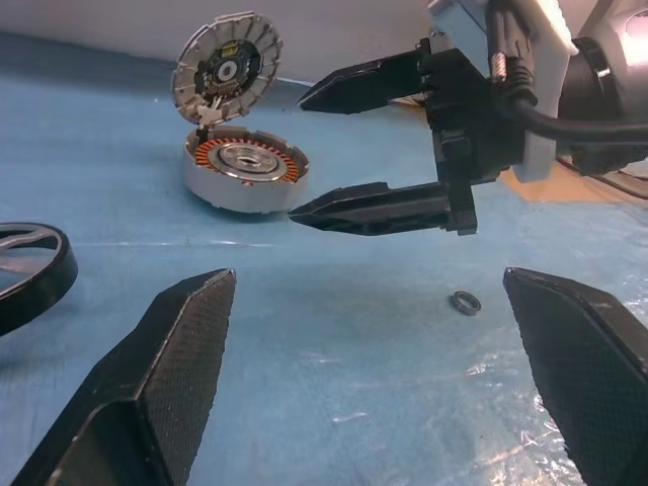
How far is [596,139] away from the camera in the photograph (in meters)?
0.100

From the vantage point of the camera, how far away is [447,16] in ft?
0.401

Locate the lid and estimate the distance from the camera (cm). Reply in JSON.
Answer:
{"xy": [226, 70], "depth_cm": 29.1}

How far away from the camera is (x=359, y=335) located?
0.753ft

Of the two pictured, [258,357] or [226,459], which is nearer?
[226,459]

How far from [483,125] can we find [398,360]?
0.131m

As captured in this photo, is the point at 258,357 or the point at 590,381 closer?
the point at 590,381

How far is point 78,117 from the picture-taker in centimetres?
33.9

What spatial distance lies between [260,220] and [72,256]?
0.456 ft

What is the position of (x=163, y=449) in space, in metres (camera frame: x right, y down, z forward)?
(-0.026, 0.033, 0.064)

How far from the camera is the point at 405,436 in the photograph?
0.188 metres

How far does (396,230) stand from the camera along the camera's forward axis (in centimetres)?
18.0

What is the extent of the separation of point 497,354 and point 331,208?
156 mm

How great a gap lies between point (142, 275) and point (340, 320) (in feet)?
0.380

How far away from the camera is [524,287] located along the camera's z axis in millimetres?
91

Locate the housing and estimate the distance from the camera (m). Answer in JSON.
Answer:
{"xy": [244, 167], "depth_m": 0.288}

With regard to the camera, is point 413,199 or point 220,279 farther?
point 413,199

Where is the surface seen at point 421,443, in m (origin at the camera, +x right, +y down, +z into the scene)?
(0.045, 0.094, 0.188)

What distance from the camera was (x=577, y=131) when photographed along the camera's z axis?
98 mm
